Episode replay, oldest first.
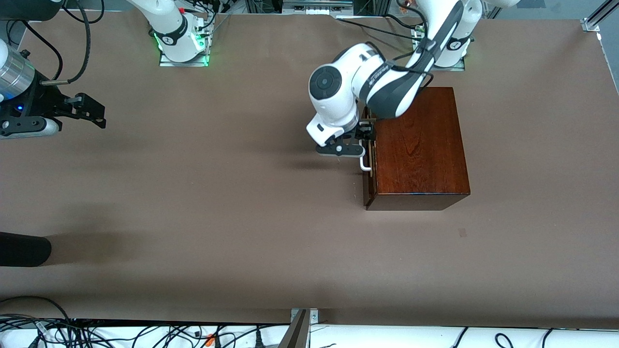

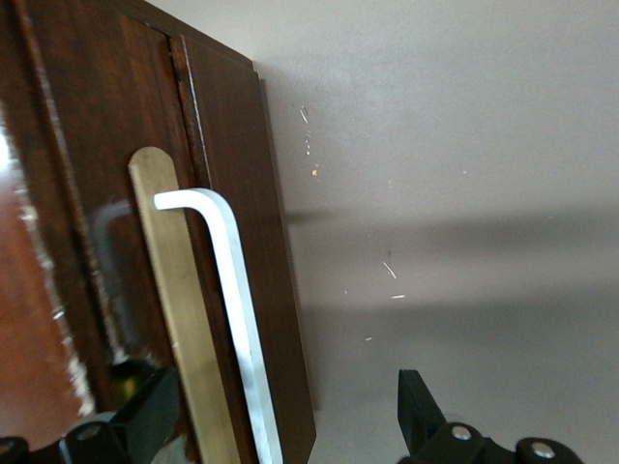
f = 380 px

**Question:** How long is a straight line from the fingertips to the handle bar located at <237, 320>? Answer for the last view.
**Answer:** roughly 3.4 cm

